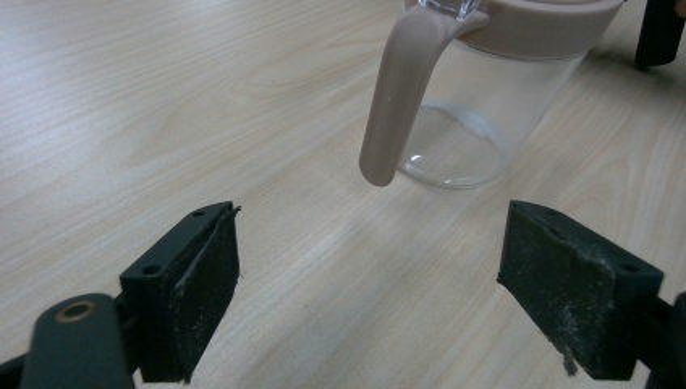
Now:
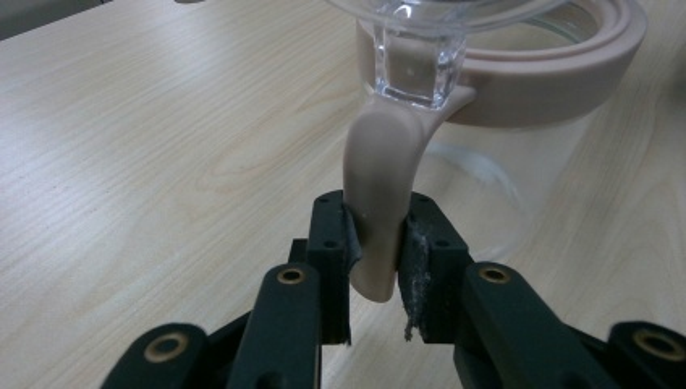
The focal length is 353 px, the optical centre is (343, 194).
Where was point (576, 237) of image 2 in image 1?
[543, 184]
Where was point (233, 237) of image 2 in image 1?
[262, 133]
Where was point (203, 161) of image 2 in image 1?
[239, 71]
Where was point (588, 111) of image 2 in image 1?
[569, 54]
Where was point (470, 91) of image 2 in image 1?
[485, 16]
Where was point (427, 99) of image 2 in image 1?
[455, 11]
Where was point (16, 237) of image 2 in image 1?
[71, 100]
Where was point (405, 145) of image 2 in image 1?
[435, 42]
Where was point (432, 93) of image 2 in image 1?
[460, 7]
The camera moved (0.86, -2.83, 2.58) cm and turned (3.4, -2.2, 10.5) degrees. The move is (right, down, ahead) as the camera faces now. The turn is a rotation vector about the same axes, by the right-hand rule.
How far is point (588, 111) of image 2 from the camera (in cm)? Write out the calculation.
Same point in image 1: (569, 54)
Lens distortion: small
Corrected for the turn = (569, 54) rotated by (-3.4, 2.2, -10.5) degrees = (555, 35)
Parallax in y = 35 - 111 = -76 px
Pixels from centre = 35 - 194 = -159 px
Depth = (focal length * move down - pixels from centre * move ahead) / parallax = (353 * (-2.83) - (-159) * 2.58) / (-76) = (-998.99 - (-410.22)) / (-76) = -588.77 / (-76) = 7.7 cm
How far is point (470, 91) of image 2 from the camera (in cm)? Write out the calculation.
Same point in image 1: (485, 16)
Lens distortion: small
Corrected for the turn = (485, 16) rotated by (-3.4, 2.2, -10.5) degrees = (464, 16)
Parallax in y = 16 - 91 = -75 px
Pixels from centre = 16 - 194 = -178 px
Depth = (focal length * move down - pixels from centre * move ahead) / parallax = (353 * (-2.83) - (-178) * 2.58) / (-75) = (-998.99 - (-459.24)) / (-75) = -539.75 / (-75) = 7.2 cm
